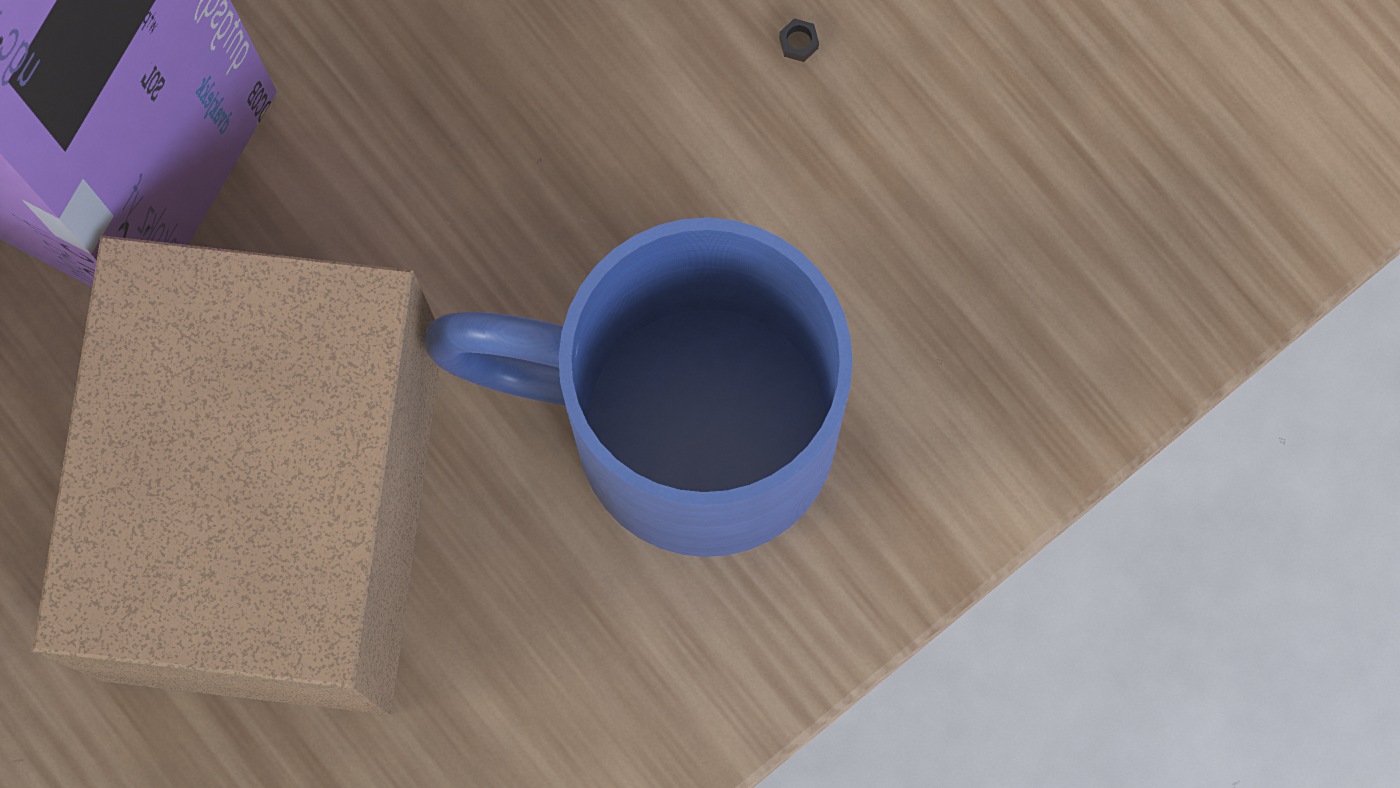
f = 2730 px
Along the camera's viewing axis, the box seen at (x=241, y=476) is 641 mm out.
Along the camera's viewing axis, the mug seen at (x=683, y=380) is 717 mm out.
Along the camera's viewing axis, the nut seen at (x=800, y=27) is 737 mm out.
